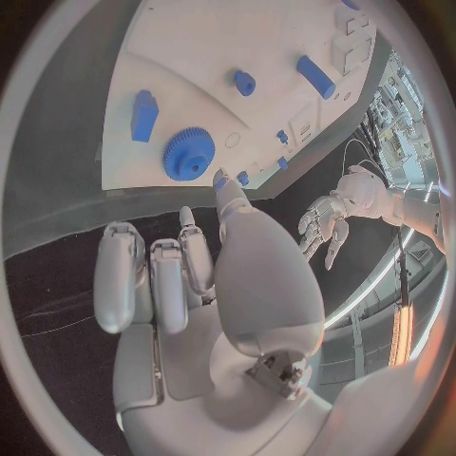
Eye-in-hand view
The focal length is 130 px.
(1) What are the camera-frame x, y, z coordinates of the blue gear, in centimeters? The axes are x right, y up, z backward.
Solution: (-3.4, 6.1, -11.8)
